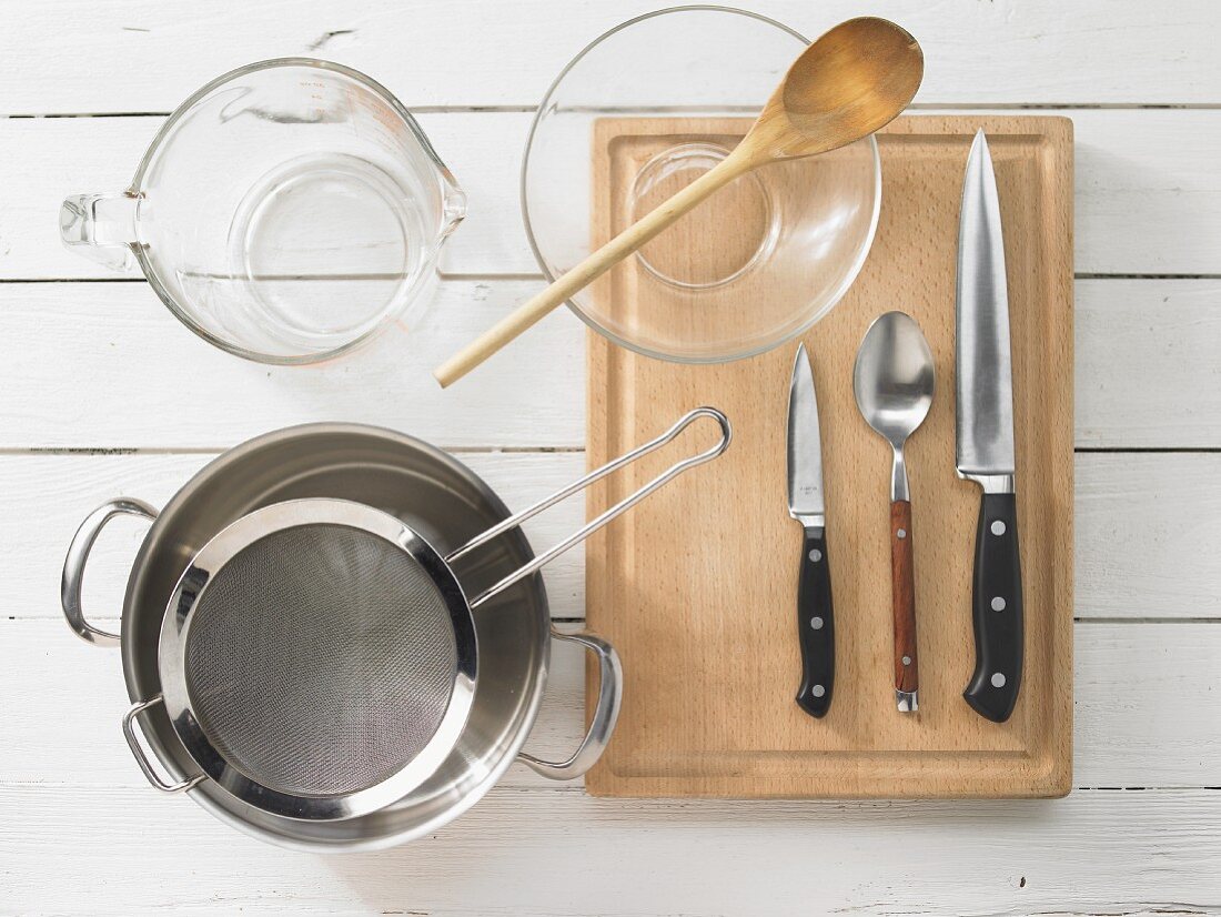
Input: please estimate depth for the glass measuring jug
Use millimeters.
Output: I'd estimate 711 mm.
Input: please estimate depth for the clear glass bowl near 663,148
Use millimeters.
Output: I'd estimate 693 mm.
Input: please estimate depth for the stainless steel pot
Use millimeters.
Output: I'd estimate 682 mm.
